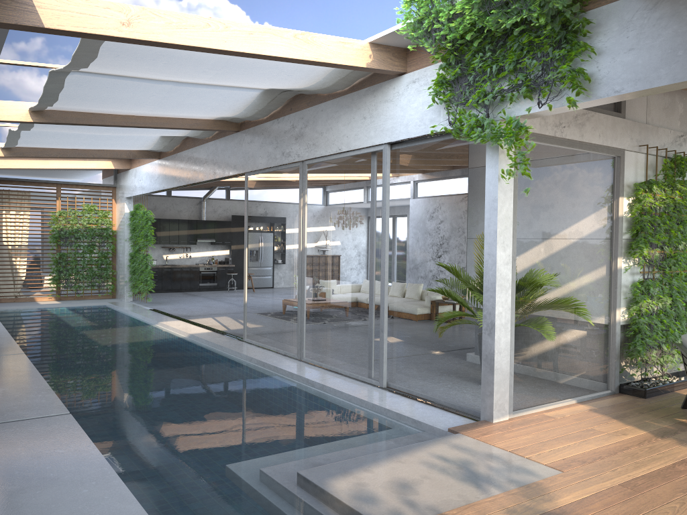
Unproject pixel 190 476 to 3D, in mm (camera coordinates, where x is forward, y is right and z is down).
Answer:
(4254, -1096, 1566)

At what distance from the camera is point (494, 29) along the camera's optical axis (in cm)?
483

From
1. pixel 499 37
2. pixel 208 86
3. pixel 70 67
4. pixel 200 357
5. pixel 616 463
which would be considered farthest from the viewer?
pixel 200 357

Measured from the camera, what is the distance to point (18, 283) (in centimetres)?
1517

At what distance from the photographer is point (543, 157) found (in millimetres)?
5725

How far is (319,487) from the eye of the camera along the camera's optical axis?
3.91m

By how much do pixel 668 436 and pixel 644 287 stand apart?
188cm

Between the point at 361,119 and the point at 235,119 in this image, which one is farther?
the point at 235,119

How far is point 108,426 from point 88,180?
1215 cm

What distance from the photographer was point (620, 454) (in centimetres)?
458

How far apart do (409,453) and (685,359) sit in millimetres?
3088

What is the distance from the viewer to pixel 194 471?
4.34 m

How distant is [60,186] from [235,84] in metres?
10.5

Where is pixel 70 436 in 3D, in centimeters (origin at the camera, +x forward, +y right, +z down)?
(485, -223, 146)

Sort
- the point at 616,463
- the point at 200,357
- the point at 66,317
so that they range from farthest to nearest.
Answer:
the point at 66,317 > the point at 200,357 > the point at 616,463

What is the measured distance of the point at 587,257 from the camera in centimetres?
617

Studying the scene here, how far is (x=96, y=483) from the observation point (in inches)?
154

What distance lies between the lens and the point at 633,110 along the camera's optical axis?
21.5 feet

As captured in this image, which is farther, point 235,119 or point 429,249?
point 235,119

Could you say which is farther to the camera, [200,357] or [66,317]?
[66,317]

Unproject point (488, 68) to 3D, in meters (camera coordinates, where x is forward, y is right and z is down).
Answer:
(5.11, 1.25, -1.62)

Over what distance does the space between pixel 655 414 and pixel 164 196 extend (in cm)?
1616

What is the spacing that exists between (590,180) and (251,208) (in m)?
5.17
